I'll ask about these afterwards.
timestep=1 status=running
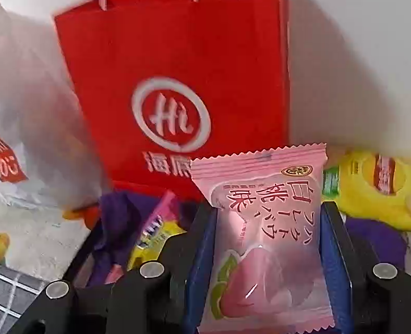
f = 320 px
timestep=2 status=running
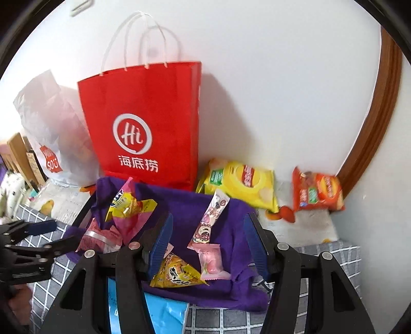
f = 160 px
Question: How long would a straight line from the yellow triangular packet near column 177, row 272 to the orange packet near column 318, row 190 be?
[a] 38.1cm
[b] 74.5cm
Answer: [a]

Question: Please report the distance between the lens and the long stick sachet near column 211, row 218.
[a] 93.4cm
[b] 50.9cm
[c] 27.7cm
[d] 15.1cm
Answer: [c]

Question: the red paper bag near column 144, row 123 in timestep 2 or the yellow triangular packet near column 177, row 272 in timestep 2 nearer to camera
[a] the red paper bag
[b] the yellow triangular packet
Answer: [b]

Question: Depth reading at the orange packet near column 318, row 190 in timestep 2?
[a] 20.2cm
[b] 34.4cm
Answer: [b]

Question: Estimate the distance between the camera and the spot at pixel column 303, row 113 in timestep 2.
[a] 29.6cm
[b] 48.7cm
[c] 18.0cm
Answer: [a]

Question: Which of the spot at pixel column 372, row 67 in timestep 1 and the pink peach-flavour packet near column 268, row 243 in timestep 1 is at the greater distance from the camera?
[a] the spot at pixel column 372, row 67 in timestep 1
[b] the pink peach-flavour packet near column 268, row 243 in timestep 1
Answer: [a]

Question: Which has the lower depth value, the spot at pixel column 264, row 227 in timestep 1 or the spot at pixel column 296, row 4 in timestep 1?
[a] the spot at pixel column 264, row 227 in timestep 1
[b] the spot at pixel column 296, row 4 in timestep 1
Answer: [a]

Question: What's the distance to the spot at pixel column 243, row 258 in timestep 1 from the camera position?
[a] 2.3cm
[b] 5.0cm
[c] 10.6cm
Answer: [c]

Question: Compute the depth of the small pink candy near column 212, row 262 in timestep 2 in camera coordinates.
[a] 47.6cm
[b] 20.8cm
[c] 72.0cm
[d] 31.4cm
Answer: [b]

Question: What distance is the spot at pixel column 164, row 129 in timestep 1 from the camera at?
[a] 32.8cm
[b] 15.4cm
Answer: [a]

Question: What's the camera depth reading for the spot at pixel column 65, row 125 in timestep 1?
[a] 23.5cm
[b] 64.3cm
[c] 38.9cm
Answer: [c]

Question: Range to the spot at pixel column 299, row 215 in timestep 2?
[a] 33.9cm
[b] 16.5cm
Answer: [a]

